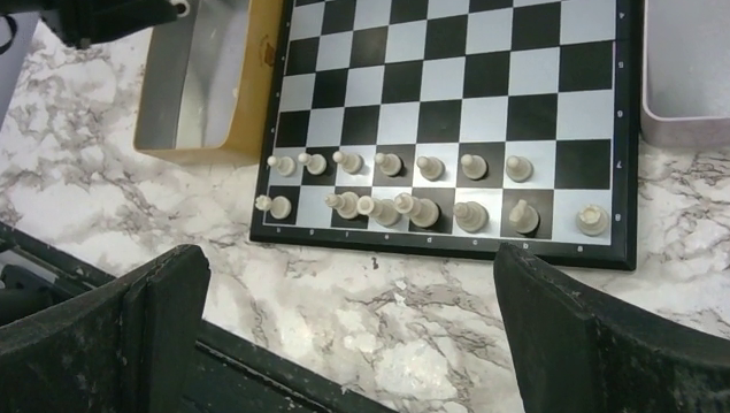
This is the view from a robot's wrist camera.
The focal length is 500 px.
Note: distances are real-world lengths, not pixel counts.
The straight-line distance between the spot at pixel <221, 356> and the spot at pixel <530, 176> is 290 mm.
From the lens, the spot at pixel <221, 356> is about 423 mm away.
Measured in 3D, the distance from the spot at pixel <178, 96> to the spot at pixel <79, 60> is 207 mm.
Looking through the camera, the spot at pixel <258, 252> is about 423 mm away.
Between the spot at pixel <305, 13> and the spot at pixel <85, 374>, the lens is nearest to the spot at pixel <85, 374>.
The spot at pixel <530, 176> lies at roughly 315 mm from the camera.
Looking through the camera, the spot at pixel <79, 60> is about 597 mm away.
